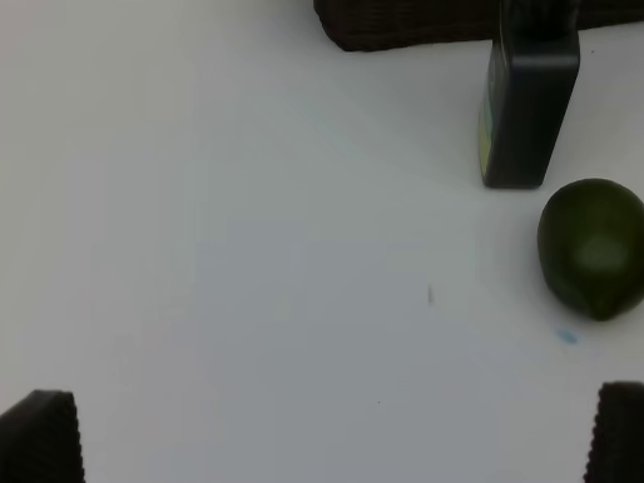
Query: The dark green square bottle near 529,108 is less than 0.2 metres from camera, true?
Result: No
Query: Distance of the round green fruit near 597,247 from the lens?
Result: 0.37 metres
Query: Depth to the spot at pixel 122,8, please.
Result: 0.55 metres
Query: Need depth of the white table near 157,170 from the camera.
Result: 0.46 metres
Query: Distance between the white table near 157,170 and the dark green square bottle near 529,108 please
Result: 0.22 metres
